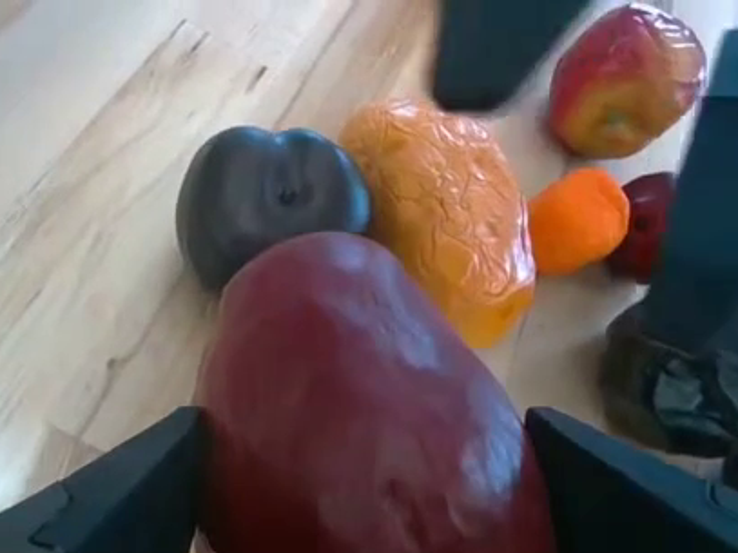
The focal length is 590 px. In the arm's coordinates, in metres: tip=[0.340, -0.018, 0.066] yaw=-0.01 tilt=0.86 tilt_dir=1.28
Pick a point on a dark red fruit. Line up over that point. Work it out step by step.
Dark red fruit: pixel (372, 445)
Going straight down, the gripper lands at: (375, 434)
Offset right in the image ~ -0.012 m
Offset up in the image ~ -0.009 m
Image right, in the arm's axes = (cos(yaw), sin(yaw)) = (cos(-0.01), sin(-0.01)) = (1.000, -0.010)
Image up, in the arm's axes = (-sin(yaw), cos(yaw)) = (0.010, 1.000)
Move = offset right * image right + offset up * image up = -0.012 * (1.000, -0.010) + (-0.009) * (0.010, 1.000) = (-0.012, -0.009) m
New position = tip + move = (0.340, -0.018) + (-0.012, -0.009) = (0.328, -0.027) m
Length of the move = sqrt((-0.012)**2 + (-0.009)**2) = 0.015 m
Already lined up (within 0.02 m)? 0.015 < 0.02, so yes
